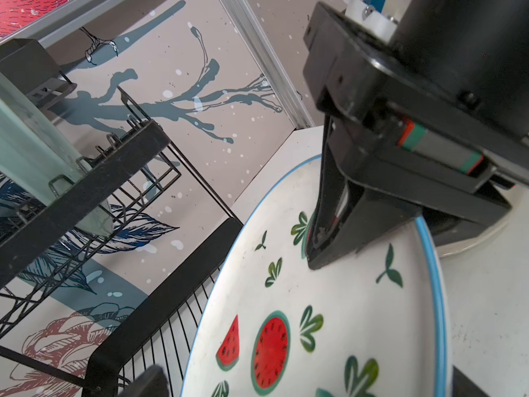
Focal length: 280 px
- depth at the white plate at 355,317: 11.6 cm
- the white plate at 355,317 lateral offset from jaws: right by 2.5 cm
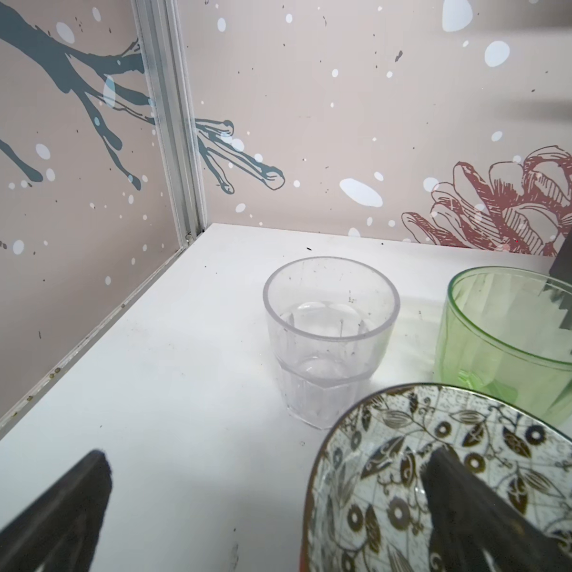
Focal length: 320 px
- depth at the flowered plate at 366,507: 13.7 cm
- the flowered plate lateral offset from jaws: right by 4.5 cm
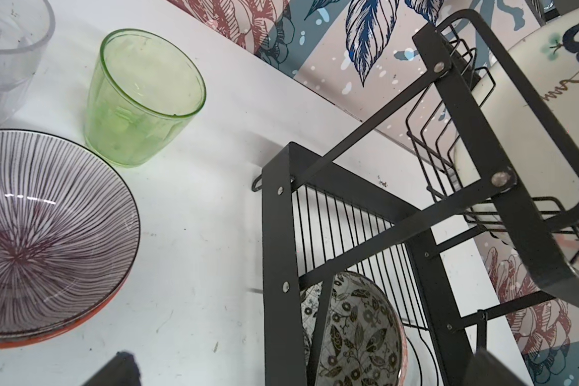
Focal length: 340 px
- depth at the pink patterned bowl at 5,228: 21.3 cm
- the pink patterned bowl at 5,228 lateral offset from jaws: left by 18.3 cm
